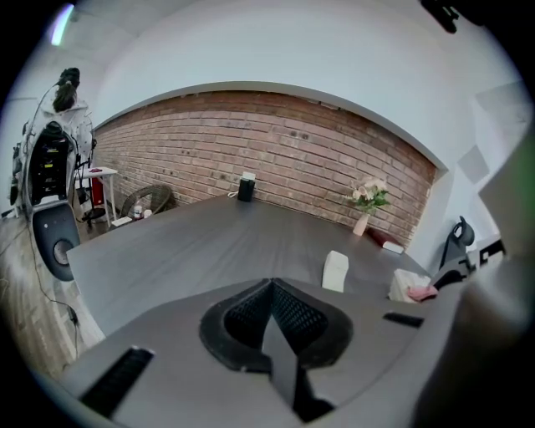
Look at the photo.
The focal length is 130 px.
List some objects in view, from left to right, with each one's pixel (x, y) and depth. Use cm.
- white box: [336, 265]; 24.4 cm
- flower vase: [359, 227]; 62.1 cm

